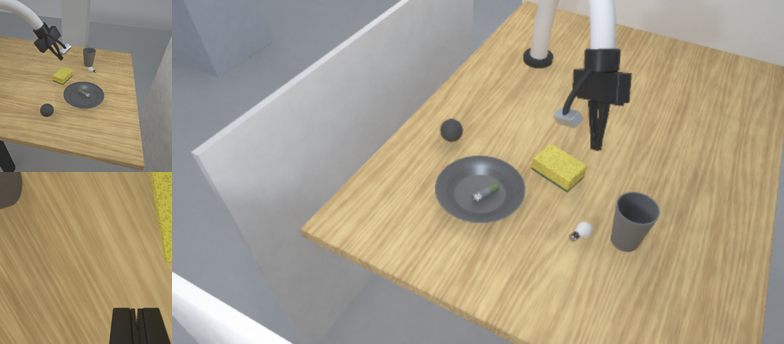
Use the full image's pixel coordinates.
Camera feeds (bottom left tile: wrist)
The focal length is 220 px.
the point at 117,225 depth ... 18.7 cm
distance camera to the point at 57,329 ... 27.8 cm
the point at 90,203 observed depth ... 19.5 cm
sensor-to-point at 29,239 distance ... 25.0 cm
